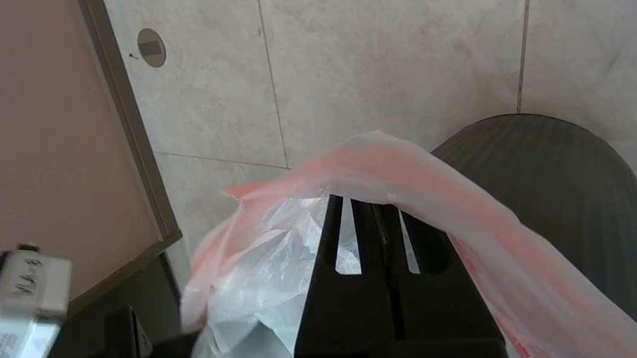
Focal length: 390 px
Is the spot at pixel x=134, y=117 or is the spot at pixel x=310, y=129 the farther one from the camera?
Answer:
spot at pixel x=134, y=117
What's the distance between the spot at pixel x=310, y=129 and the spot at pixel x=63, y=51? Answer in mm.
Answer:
402
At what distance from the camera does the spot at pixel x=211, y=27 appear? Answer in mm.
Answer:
550
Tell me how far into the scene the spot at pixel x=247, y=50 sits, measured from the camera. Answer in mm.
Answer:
532
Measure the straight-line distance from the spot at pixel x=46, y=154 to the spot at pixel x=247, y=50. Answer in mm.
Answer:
347
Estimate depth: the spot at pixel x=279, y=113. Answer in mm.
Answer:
541
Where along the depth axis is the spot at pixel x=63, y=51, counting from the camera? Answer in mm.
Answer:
602
